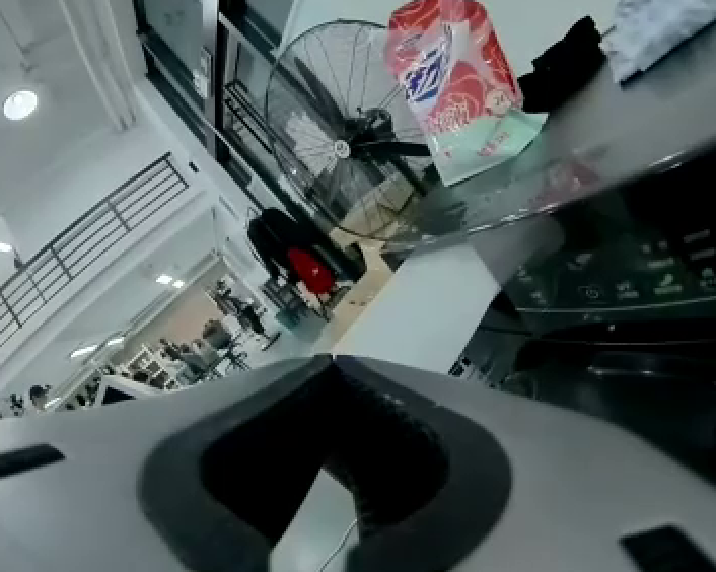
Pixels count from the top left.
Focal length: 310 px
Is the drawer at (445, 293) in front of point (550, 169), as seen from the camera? no
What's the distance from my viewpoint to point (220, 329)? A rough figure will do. 490 centimetres
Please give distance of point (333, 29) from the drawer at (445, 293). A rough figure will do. 86 centimetres
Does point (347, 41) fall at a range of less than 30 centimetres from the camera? no
